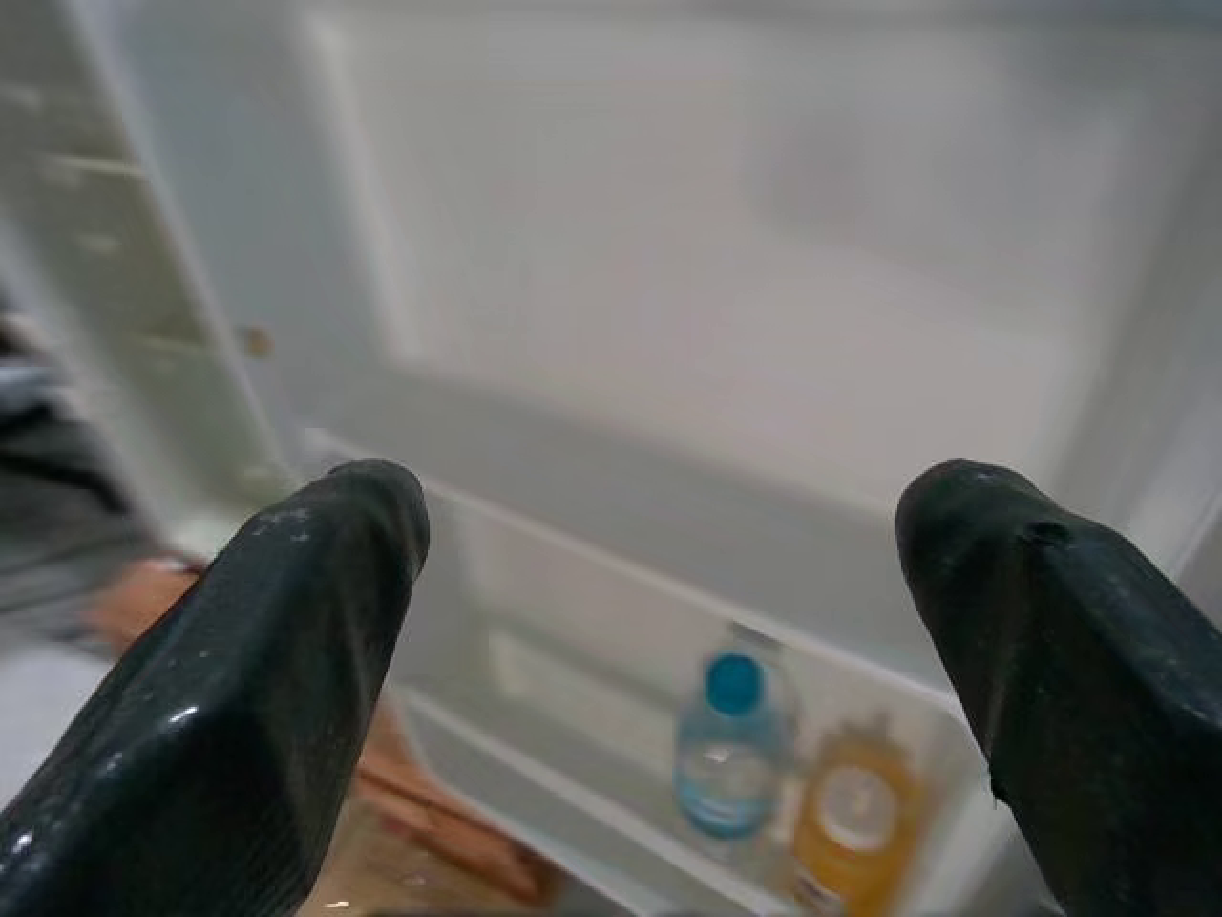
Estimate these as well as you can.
**Does the blue-capped plastic bottle @ <732, 736> measure less than 4 inches from side to side? Answer yes or no.**
Yes.

**How far are the blue-capped plastic bottle @ <732, 736> and the orange bottle @ <860, 820> from each other? Say it as you would aloud.**
Three inches.

**How far is the blue-capped plastic bottle @ <732, 736> from me, looking through this camera? Say it as you would aloud.**
Seventeen inches.

